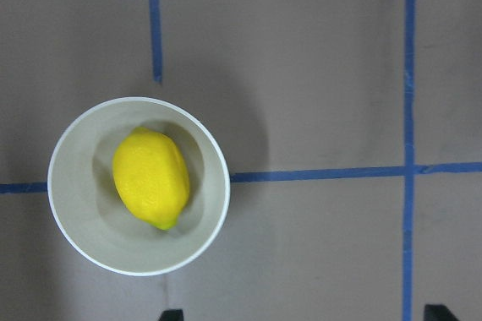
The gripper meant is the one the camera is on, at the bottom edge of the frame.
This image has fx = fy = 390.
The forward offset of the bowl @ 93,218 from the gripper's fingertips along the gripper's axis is 197 mm.
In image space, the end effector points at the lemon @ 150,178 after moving up.
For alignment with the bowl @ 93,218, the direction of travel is left.
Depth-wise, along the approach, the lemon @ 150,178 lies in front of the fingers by 180 mm.
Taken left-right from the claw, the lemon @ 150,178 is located 116 mm to the left.
